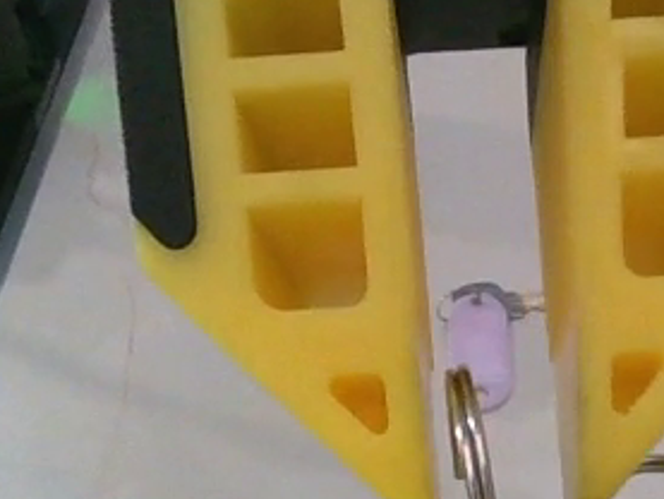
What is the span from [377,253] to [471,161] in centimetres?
32.8

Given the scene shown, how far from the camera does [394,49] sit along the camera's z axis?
0.299ft

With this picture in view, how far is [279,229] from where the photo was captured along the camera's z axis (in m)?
0.09

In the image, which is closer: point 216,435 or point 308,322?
point 308,322

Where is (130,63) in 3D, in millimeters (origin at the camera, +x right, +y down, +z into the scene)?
(-18, -17, 91)

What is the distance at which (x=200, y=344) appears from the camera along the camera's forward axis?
0.35 m

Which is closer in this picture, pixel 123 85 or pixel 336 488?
pixel 123 85

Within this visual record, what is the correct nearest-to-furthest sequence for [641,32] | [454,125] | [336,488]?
[641,32]
[336,488]
[454,125]

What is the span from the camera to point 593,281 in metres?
0.09

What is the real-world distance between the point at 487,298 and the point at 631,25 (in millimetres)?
276

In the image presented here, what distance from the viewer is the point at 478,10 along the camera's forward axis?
0.14 metres

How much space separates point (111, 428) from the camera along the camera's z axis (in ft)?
1.10

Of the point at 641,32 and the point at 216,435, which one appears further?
the point at 216,435

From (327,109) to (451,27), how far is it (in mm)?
56

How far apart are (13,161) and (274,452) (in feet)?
0.59

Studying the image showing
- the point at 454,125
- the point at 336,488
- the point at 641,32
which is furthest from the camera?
the point at 454,125

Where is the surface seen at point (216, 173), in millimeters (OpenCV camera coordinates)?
(-10, -7, 90)

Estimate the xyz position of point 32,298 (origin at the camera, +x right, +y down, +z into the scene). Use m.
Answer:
(-0.111, 0.019, 0.377)

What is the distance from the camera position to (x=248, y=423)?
0.33m

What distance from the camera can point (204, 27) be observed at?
0.09m

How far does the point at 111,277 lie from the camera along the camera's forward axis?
1.251 ft

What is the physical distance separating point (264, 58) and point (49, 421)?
0.28 metres
